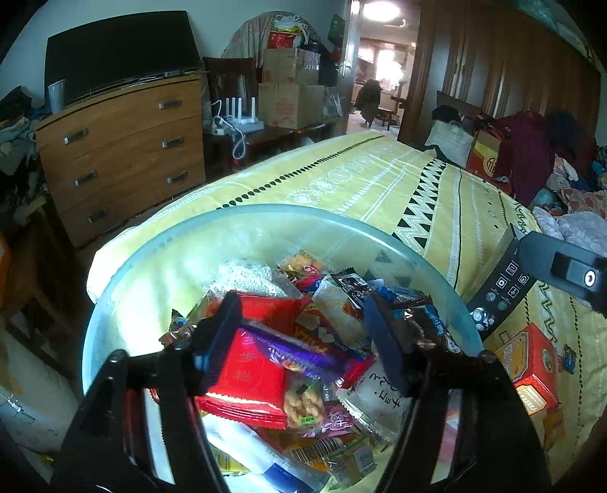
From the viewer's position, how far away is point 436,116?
1.413m

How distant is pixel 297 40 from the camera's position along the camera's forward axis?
48.99 inches

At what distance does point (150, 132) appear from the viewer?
0.745 m

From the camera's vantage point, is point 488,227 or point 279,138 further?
point 279,138

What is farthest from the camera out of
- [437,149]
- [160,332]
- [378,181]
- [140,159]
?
[437,149]

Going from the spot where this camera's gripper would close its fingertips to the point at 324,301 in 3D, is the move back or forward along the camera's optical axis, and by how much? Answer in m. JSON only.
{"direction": "forward", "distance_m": 0.077}

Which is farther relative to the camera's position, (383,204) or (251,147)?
(251,147)

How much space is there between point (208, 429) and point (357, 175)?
687mm

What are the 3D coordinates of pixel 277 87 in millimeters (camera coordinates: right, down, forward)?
(-147, -1020, 1305)

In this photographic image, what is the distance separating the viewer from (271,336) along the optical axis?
0.465ft

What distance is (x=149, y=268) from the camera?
0.192 m

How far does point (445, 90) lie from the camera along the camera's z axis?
135.9 centimetres

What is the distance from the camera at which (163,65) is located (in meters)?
0.730

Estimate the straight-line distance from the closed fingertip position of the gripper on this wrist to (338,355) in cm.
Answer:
5.9

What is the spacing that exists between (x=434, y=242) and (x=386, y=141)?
80.1cm

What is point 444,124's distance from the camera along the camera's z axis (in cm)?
133.4

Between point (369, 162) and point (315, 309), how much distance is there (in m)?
0.716

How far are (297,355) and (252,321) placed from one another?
0.046m

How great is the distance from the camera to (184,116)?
0.842 m

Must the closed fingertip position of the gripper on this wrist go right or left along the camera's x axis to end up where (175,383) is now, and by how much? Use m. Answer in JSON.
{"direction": "left", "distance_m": 0.037}

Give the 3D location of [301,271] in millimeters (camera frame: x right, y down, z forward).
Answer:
(2, 32, 242)

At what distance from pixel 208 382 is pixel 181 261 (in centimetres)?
19.2

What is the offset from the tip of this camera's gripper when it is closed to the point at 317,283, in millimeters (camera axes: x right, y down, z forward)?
(18, 8, 99)

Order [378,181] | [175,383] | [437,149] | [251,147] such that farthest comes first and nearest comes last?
[437,149], [251,147], [378,181], [175,383]

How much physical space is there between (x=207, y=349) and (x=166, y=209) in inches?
18.05

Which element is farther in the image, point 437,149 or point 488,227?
point 437,149

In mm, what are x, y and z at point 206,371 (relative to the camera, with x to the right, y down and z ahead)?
(-31, 44, 65)
